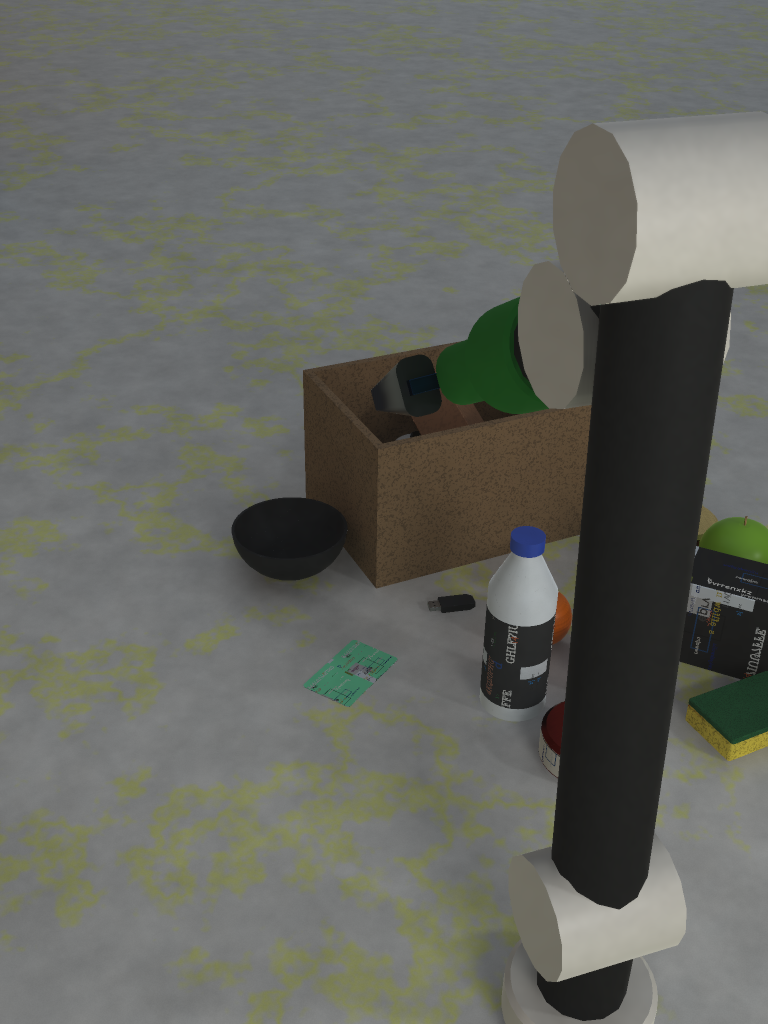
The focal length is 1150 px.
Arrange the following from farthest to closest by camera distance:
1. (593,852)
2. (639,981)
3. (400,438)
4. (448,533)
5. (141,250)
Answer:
(141,250), (400,438), (448,533), (639,981), (593,852)

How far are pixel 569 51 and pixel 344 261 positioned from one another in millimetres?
2123

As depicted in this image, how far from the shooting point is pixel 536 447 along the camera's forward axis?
1.234 metres

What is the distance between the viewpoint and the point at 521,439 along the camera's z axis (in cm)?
121.9

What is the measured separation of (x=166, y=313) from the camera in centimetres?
186.5

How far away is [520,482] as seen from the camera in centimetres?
124.9

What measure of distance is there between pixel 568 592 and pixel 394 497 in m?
0.218

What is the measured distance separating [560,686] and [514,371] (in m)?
0.494

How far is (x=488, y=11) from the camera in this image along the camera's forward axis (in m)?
4.448

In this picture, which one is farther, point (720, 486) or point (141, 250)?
point (141, 250)

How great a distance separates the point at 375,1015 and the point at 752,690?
0.469 metres

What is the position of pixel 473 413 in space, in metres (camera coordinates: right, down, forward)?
(0.100, -0.110, 1.290)

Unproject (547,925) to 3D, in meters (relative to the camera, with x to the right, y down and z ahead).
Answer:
(0.101, 0.256, 0.715)

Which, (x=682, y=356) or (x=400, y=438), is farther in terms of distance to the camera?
(x=400, y=438)

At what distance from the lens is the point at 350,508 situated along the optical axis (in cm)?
125.3

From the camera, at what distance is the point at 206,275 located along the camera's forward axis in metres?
2.012

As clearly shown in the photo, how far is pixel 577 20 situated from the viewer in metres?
4.305
